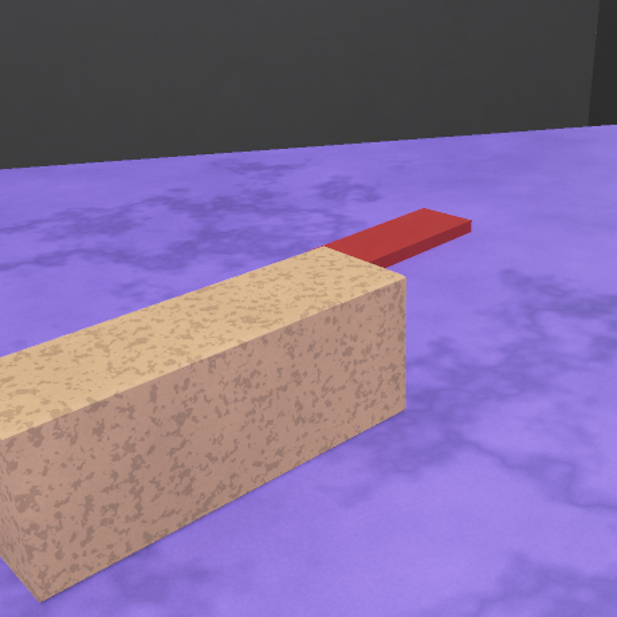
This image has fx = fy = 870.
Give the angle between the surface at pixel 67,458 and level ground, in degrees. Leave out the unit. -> 90
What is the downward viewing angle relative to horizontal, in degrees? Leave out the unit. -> 25
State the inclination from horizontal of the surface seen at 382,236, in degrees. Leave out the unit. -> 0
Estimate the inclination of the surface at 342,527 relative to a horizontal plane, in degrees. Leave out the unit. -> 0
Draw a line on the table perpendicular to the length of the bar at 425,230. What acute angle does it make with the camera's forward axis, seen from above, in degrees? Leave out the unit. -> 43
